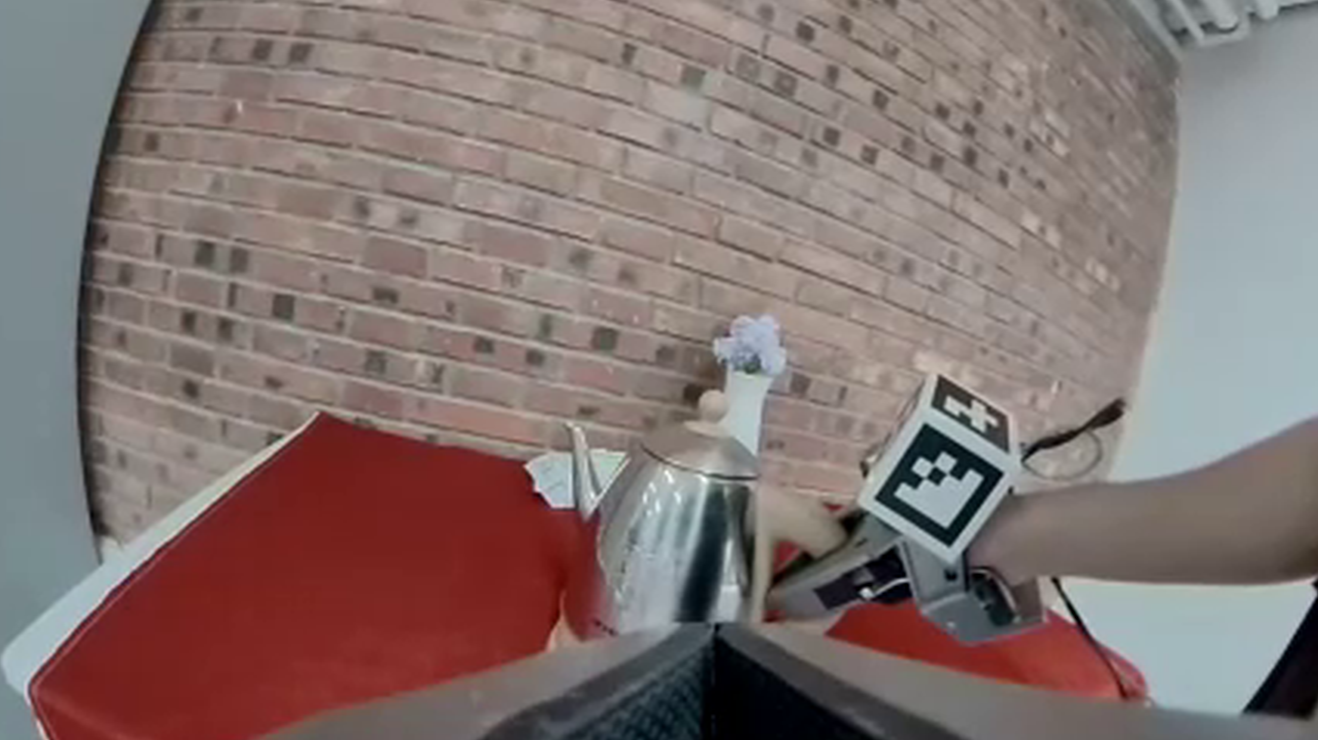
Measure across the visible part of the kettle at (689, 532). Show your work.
True span: about 12.4 cm
Edges: (586, 532), (756, 532)
Apparent span = 756 - 586 = 170 px
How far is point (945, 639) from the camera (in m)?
0.524
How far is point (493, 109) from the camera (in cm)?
64.7
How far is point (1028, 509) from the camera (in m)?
0.237
